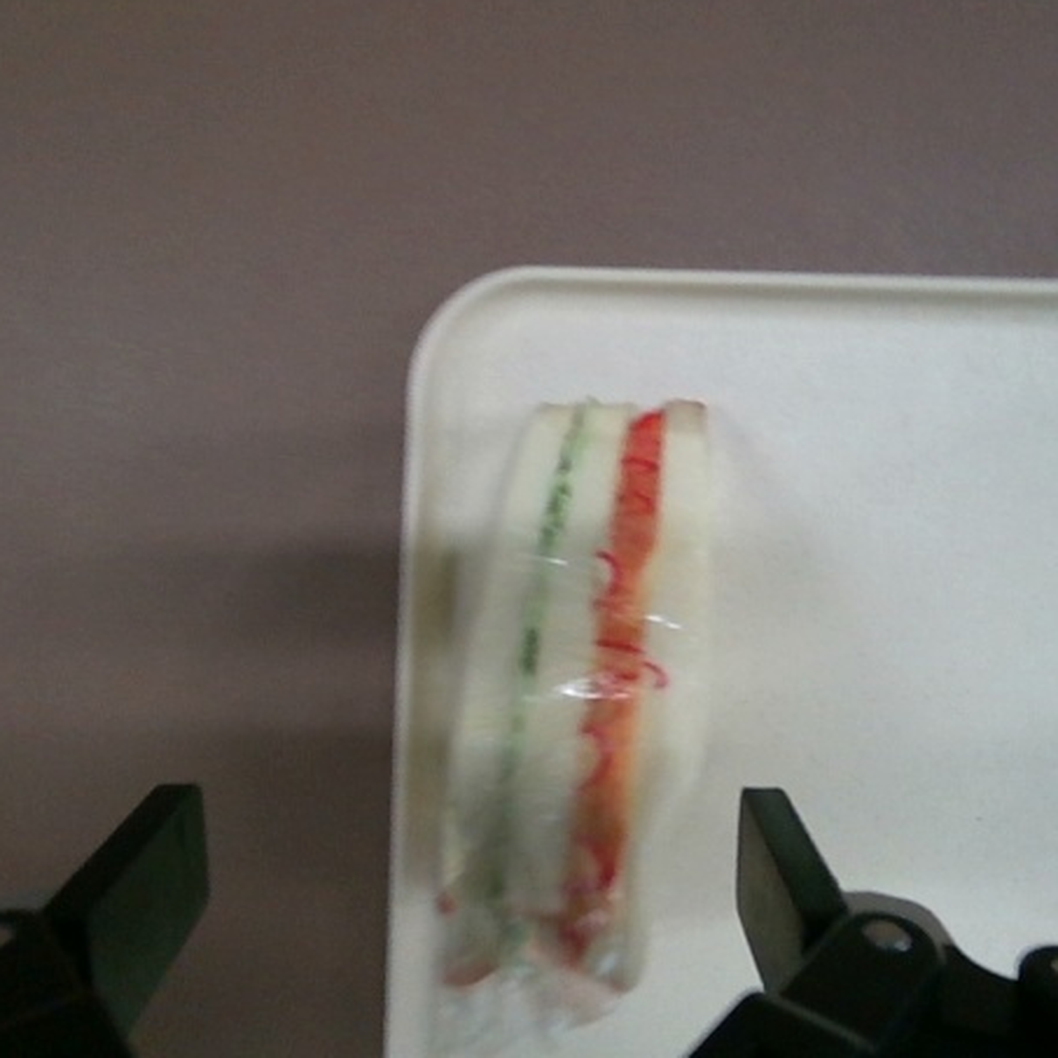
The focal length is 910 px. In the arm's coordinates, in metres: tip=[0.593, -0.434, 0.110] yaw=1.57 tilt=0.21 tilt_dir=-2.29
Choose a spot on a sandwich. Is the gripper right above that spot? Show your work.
Sandwich: at (573, 685)
Spot straight below the gripper: (532, 717)
Gap right in the image ≈ 0.010 m
Gap up in the image ≈ 0.007 m
Image right, in the arm's axes = (cos(yaw), sin(yaw)) = (cos(1.57), sin(1.57)) = (0.001, 1.000)
Image up, in the arm's axes = (-sin(yaw), cos(yaw)) = (-1.000, 0.001)
Move = gap right × image right + gap up × image up = 0.010 × (0.001, 1.000) + 0.007 × (-1.000, 0.001) = (-0.007, 0.010) m
New position = tip + move = (0.593, -0.434) + (-0.007, 0.010) = (0.586, -0.424) m
Length of the move = √((-0.007)² + 0.010²) = 0.012 m
Lined up (within 0.02 m)? 0.012 < 0.02, so yes
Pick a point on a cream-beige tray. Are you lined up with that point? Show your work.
Cream-beige tray: at (1007, 545)
Spot straight below the gripper: (532, 717)
Gap right in the image ≈ 0.125 m
Gap up in the image ≈ 0.038 m
Image right, in the arm's axes = (cos(yaw), sin(yaw)) = (cos(1.57), sin(1.57)) = (0.001, 1.000)
Image up, in the arm's axes = (-sin(yaw), cos(yaw)) = (-1.000, 0.001)
Move = gap right × image right + gap up × image up = 0.125 × (0.001, 1.000) + 0.038 × (-1.000, 0.001) = (-0.038, 0.125) m
New position = tip + move = (0.593, -0.434) + (-0.038, 0.125) = (0.555, -0.309) m
Length of the move = √((-0.038)² + 0.125²) = 0.131 m
Lined up (within 0.02 m)? 0.131 ≥ 0.02, so no
